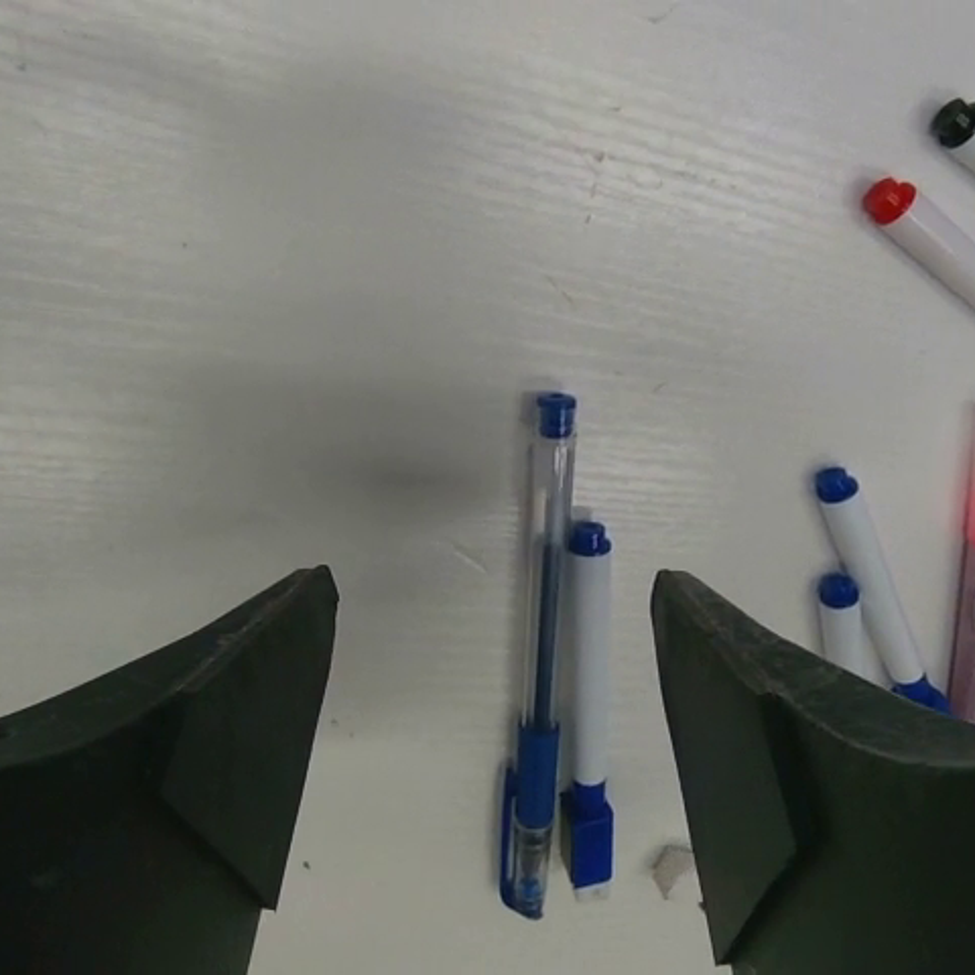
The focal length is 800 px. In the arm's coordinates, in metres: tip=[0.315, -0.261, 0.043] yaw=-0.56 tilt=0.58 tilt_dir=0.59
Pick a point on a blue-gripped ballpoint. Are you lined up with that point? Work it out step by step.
Blue-gripped ballpoint: pixel (533, 772)
Spot straight below the gripper: (463, 528)
Offset right in the picture ≈ 0.015 m
Offset up in the picture ≈ -0.067 m
Picture right, in the arm's axes = (cos(yaw), sin(yaw)) = (cos(-0.56), sin(-0.56)) = (0.847, -0.531)
Picture up, in the arm's axes = (-sin(yaw), cos(yaw)) = (0.531, 0.847)
Move = offset right × picture right + offset up × picture up = 0.015 × (0.847, -0.531) + (-0.067) × (0.531, 0.847) = (-0.023, -0.065) m
Goal = tip + move = (0.315, -0.261) + (-0.023, -0.065) = (0.292, -0.326) m
Distance to move = √((-0.023)² + (-0.065)²) = 0.069 m
Lined up (within 0.02 m)? 0.069 ≥ 0.02, so no
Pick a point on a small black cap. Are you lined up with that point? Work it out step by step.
Small black cap: pixel (957, 120)
Spot straight below the gripper: (463, 528)
Offset right in the picture ≈ 0.104 m
Offset up in the picture ≈ 0.083 m
Picture right, in the arm's axes = (cos(yaw), sin(yaw)) = (cos(-0.56), sin(-0.56)) = (0.847, -0.531)
Picture up, in the arm's axes = (-sin(yaw), cos(yaw)) = (0.531, 0.847)
Move = offset right × picture right + offset up × picture up = 0.104 × (0.847, -0.531) + 0.083 × (0.531, 0.847) = (0.132, 0.015) m
Goal = tip + move = (0.315, -0.261) + (0.132, 0.015) = (0.447, -0.246) m
Distance to move = √(0.132² + 0.015²) = 0.133 m
Lined up (within 0.02 m)? 0.133 ≥ 0.02, so no
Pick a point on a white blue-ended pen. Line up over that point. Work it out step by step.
White blue-ended pen: pixel (588, 811)
Spot straight below the gripper: (463, 528)
Offset right in the picture ≈ 0.030 m
Offset up in the picture ≈ -0.083 m
Picture right, in the arm's axes = (cos(yaw), sin(yaw)) = (cos(-0.56), sin(-0.56)) = (0.847, -0.531)
Picture up, in the arm's axes = (-sin(yaw), cos(yaw)) = (0.531, 0.847)
Move = offset right × picture right + offset up × picture up = 0.030 × (0.847, -0.531) + (-0.083) × (0.531, 0.847) = (-0.019, -0.086) m
Goal = tip + move = (0.315, -0.261) + (-0.019, -0.086) = (0.296, -0.347) m
Distance to move = √((-0.019)² + (-0.086)²) = 0.088 m
Lined up to begin with (within 0.02 m)? 0.088 ≥ 0.02, so no
